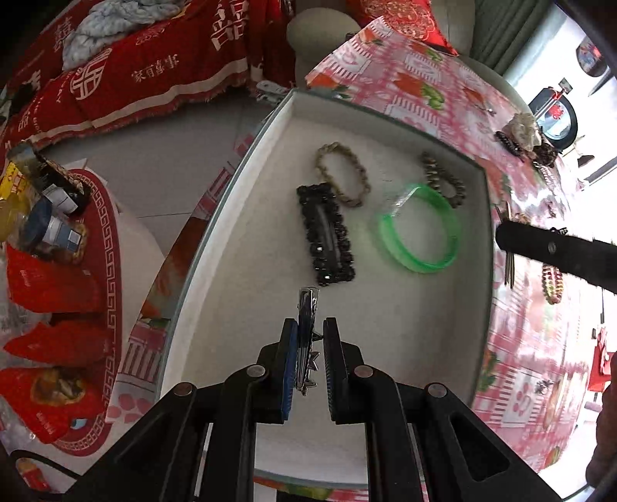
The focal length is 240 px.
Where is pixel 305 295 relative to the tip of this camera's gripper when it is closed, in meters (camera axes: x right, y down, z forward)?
(-0.003, -0.018, -0.003)

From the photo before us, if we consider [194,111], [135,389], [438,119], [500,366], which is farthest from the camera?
[194,111]

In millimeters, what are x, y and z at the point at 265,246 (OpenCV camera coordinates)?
(-32, -12, 166)

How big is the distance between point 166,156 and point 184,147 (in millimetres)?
87

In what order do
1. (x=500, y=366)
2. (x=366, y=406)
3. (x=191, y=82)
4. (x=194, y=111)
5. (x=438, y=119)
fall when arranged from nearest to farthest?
(x=366, y=406) → (x=500, y=366) → (x=438, y=119) → (x=191, y=82) → (x=194, y=111)

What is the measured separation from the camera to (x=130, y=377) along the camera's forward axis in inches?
4.42

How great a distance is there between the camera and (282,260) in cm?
16.5

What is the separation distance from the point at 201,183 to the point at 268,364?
0.835m

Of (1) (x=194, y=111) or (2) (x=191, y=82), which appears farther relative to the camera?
(1) (x=194, y=111)

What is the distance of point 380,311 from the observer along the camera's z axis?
0.162 m

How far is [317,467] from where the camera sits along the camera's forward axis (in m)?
0.127

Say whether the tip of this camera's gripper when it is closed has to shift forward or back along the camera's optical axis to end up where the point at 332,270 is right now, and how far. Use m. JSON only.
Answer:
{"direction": "forward", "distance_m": 0.030}

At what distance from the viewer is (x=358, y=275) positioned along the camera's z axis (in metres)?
0.167

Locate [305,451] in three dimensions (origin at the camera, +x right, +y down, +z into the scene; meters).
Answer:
(-0.004, 0.133, 0.131)

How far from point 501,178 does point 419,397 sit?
32.4 cm

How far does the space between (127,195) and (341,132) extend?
3.038 ft

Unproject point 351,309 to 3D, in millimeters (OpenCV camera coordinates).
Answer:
(28, 31, 160)

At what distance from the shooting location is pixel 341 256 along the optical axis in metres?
0.163

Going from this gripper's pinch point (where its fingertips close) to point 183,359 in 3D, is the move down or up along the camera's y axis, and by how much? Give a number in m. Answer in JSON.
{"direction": "down", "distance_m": 0.029}

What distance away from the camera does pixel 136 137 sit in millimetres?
762

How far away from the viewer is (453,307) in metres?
0.170

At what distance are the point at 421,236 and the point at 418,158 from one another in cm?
8.7

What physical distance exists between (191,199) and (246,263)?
0.719 metres

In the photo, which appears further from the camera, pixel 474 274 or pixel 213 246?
pixel 474 274

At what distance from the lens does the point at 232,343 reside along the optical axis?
5.76 inches

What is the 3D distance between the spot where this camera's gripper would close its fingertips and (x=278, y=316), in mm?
32
